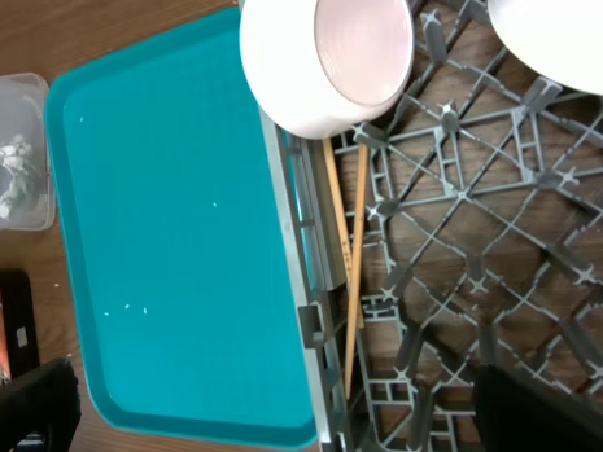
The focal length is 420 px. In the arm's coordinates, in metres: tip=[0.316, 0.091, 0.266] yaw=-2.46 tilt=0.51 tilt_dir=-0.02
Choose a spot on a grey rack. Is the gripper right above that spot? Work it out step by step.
Grey rack: at (488, 258)
Where the gripper would land: (408, 239)
Error right in the picture ≈ 0.058 m
Error up in the picture ≈ -0.011 m
Picture right, in the arm's axes = (cos(yaw), sin(yaw)) = (cos(-2.46), sin(-2.46)) = (-0.777, -0.630)
Picture up, in the arm's axes = (-sin(yaw), cos(yaw)) = (0.630, -0.777)
Move = error right × picture right + error up × picture up = 0.058 × (-0.777, -0.630) + (-0.011) × (0.630, -0.777) = (-0.052, -0.028) m
Goal = tip + move = (0.316, 0.091) + (-0.052, -0.028) = (0.264, 0.063) m
Distance to move = √((-0.052)² + (-0.028)²) = 0.059 m
Lined up (within 0.02 m)? 0.059 ≥ 0.02, so no
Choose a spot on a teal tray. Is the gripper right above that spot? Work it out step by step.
Teal tray: at (191, 231)
Where the gripper would land: (408, 239)
Error right in the picture ≈ -0.214 m
Error up in the picture ≈ -0.005 m
Picture right, in the arm's axes = (cos(yaw), sin(yaw)) = (cos(-2.46), sin(-2.46)) = (-0.777, -0.630)
Picture up, in the arm's axes = (-sin(yaw), cos(yaw)) = (0.630, -0.777)
Move = error right × picture right + error up × picture up = -0.214 × (-0.777, -0.630) + (-0.005) × (0.630, -0.777) = (0.163, 0.139) m
Goal = tip + move = (0.316, 0.091) + (0.163, 0.139) = (0.479, 0.230) m
Distance to move = √(0.163² + 0.139²) = 0.214 m
Lined up (within 0.02 m)? 0.214 ≥ 0.02, so no
